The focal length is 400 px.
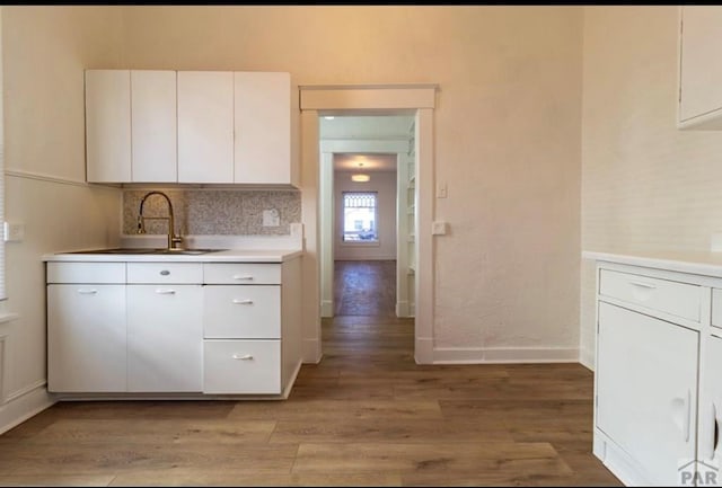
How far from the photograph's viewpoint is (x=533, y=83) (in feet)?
9.48

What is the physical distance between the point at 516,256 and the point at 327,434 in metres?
1.86

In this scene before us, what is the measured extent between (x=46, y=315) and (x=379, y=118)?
3.56 metres

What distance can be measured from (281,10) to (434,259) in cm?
213

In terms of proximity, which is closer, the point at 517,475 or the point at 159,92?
the point at 517,475

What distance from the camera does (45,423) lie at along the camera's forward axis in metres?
2.05

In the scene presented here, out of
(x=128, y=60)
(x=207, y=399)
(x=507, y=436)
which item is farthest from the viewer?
(x=128, y=60)

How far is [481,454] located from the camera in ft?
5.75

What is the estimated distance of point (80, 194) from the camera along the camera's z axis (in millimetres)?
2516

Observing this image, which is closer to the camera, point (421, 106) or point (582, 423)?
point (582, 423)

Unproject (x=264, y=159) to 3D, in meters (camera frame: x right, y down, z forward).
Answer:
(-0.63, -0.55, 2.59)

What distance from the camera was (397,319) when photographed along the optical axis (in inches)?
174

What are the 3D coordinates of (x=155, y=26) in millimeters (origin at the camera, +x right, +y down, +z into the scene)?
(-1479, -1564, 2865)

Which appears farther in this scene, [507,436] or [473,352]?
[473,352]

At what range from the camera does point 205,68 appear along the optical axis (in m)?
2.88

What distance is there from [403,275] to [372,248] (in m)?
7.40

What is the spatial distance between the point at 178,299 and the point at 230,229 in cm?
82

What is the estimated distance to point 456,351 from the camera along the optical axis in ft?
9.70

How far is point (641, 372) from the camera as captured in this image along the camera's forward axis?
1.45 m

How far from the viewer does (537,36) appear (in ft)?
9.45

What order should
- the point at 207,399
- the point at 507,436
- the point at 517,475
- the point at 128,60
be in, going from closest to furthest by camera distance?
the point at 517,475 → the point at 507,436 → the point at 207,399 → the point at 128,60

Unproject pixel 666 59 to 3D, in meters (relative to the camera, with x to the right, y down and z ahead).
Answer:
(1.65, -1.00, 2.15)

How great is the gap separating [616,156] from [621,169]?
10 cm
